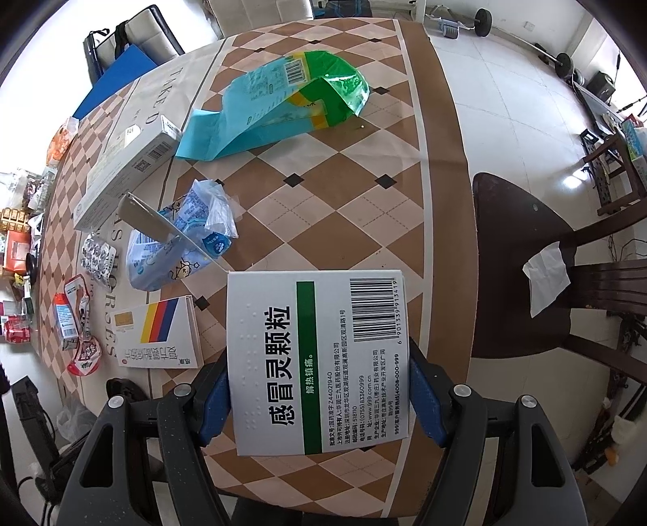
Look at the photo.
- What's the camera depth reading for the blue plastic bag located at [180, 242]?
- 165 mm
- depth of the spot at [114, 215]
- 262 mm
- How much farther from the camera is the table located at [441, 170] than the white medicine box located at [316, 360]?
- 114 mm
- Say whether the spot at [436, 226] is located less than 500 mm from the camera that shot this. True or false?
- True
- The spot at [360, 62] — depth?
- 228 mm
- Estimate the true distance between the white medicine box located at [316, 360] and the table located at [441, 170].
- 210 mm
